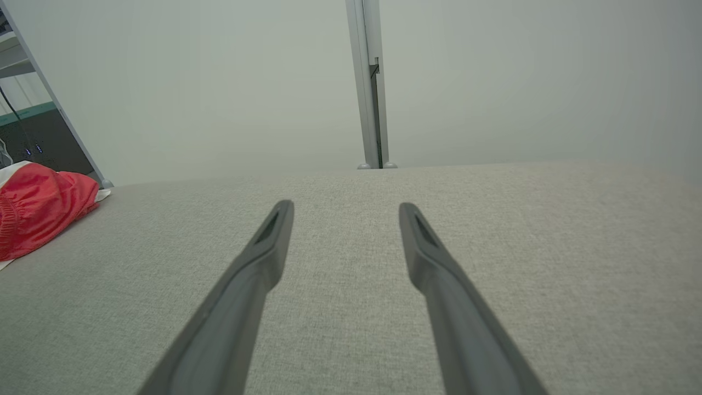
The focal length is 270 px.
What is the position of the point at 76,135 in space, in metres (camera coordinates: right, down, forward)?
(-0.938, -0.199, 0.881)

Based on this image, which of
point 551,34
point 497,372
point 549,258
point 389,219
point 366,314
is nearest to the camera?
point 497,372

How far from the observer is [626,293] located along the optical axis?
7.20 inches

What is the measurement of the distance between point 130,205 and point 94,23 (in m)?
0.610

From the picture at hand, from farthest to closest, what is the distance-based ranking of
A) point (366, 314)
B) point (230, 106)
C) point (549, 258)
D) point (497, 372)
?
1. point (230, 106)
2. point (549, 258)
3. point (366, 314)
4. point (497, 372)

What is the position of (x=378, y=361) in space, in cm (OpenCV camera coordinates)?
(1.9, 10.8, 17.0)

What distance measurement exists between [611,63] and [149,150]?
1224 millimetres

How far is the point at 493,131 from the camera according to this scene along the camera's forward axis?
2.047 feet

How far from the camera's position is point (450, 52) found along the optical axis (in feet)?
1.843

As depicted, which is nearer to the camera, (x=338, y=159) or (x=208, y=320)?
(x=208, y=320)

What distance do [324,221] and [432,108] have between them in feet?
1.490

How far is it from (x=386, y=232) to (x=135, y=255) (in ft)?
0.938

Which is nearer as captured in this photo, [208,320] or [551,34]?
[208,320]

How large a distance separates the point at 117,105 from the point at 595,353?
1121 millimetres

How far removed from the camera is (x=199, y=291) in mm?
240

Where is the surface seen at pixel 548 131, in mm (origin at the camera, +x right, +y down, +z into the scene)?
(455, -142, 599)

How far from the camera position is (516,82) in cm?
56.3

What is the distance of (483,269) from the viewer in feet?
0.719

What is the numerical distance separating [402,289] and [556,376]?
0.346ft

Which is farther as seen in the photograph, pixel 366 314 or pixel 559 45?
pixel 559 45

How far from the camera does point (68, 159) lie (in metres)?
1.656

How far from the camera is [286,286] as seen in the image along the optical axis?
23.1cm

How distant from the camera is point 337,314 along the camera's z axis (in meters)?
0.201
